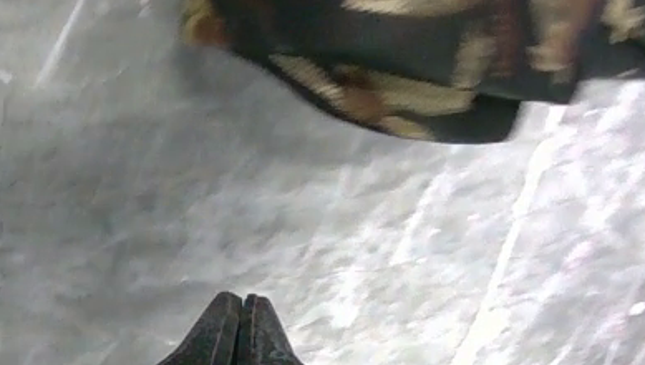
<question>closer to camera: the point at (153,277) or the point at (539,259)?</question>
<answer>the point at (153,277)</answer>
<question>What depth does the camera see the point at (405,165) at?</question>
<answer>18.6cm</answer>
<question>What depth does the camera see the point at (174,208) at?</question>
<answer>15.5cm</answer>
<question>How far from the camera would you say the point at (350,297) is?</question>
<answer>19.3cm</answer>
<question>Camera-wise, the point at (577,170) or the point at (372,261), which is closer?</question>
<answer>the point at (372,261)</answer>
